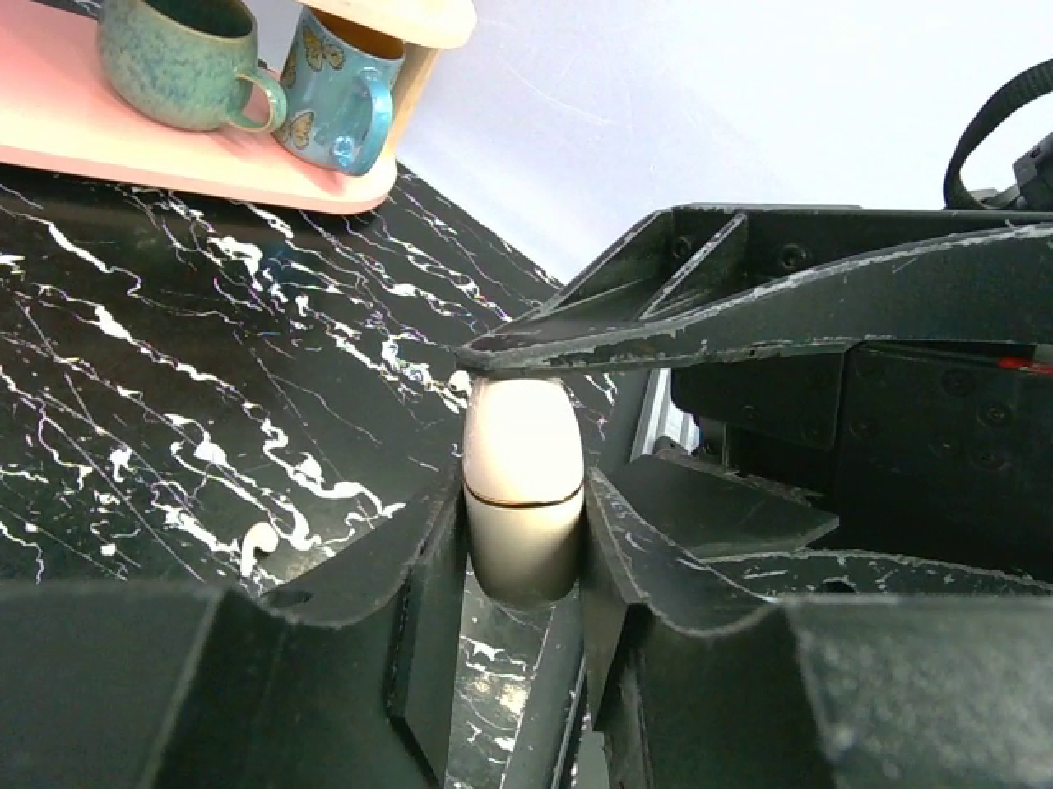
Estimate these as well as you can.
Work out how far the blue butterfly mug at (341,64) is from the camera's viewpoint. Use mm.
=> 498 mm
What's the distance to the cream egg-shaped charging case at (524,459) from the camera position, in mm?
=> 115 mm
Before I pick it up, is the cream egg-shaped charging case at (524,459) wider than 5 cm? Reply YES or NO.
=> NO
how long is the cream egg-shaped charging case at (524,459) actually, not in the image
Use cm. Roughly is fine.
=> 4 cm
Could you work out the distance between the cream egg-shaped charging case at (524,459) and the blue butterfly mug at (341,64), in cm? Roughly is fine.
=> 49 cm
